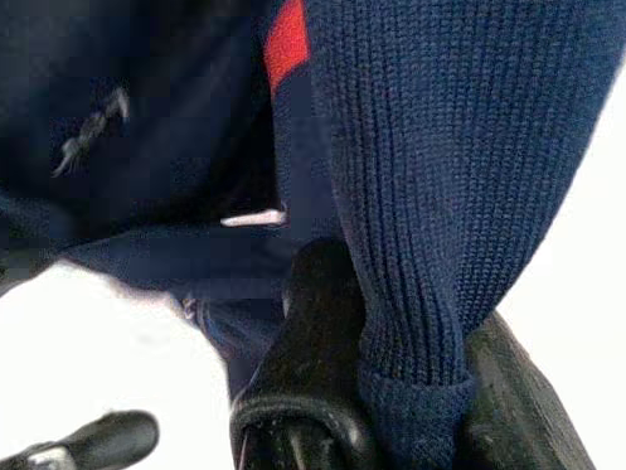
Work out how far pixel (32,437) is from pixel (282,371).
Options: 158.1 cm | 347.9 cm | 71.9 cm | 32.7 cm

71.9 cm

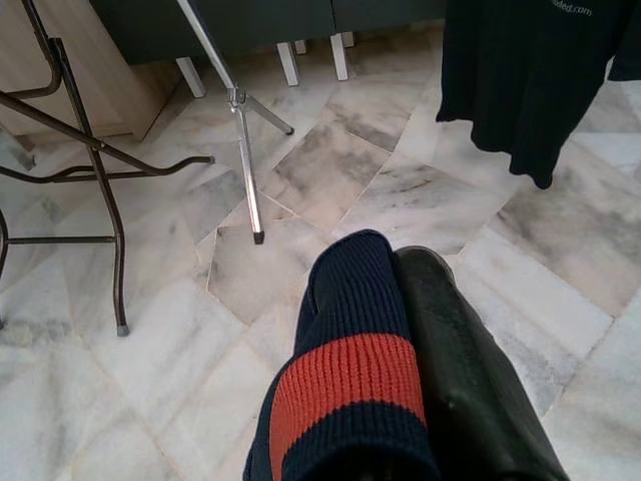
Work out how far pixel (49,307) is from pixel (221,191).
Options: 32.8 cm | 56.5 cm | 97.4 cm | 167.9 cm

56.5 cm

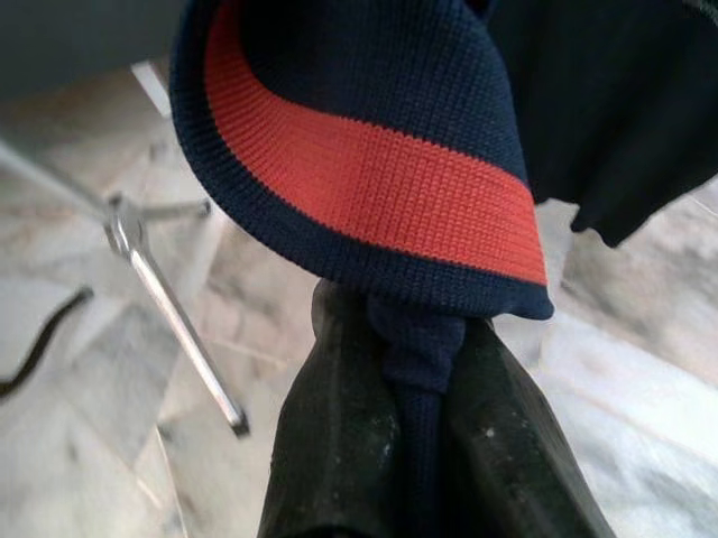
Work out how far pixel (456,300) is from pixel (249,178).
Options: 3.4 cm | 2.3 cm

3.4 cm

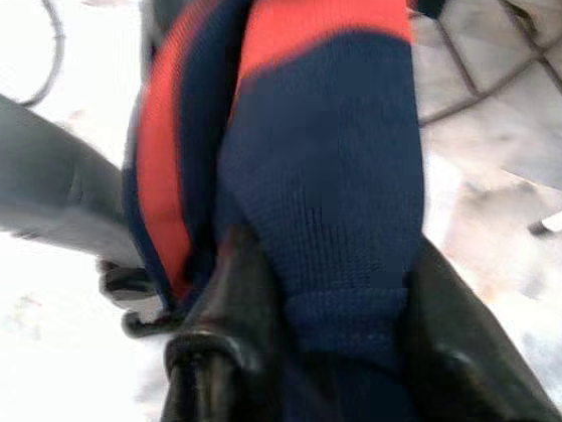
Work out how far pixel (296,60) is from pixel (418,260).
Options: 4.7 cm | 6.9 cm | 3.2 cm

4.7 cm

